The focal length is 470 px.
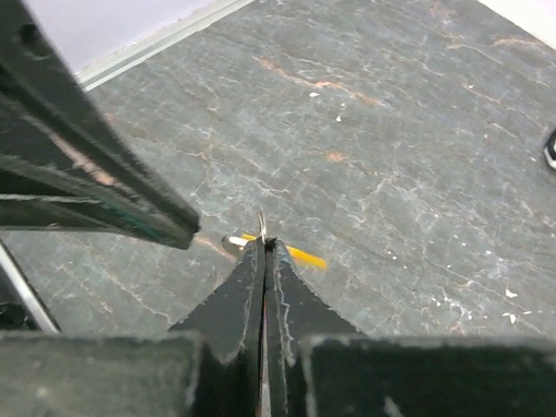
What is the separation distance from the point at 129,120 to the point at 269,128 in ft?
0.541

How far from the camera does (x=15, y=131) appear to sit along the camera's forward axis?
0.379 ft

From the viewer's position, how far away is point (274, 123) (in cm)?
56.0

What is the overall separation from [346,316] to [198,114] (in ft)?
0.950

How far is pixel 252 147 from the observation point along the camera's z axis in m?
0.542

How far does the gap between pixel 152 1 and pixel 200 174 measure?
287mm

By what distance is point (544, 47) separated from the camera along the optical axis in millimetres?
649

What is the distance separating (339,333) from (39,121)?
0.095 metres

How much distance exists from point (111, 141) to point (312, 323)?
0.088 m

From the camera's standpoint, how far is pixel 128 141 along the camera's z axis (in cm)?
53.7

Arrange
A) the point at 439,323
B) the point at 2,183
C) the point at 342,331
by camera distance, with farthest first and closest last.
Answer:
the point at 439,323 → the point at 2,183 → the point at 342,331

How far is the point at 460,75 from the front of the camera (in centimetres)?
61.3

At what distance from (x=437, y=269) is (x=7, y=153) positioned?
43.8 centimetres

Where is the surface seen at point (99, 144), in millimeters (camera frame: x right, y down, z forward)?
(-52, -19, 135)

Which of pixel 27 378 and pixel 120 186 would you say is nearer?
pixel 27 378

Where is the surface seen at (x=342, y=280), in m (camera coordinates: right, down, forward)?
(0.063, 0.070, 0.470)

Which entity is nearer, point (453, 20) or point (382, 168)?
point (382, 168)

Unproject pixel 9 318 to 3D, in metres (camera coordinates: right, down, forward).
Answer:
(-0.186, 0.076, 0.324)

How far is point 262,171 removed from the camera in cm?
52.6

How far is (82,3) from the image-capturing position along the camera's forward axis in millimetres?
570

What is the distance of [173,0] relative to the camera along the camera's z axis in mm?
662

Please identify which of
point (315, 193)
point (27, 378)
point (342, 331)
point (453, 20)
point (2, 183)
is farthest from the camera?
point (453, 20)

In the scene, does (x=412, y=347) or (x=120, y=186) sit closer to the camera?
(x=412, y=347)
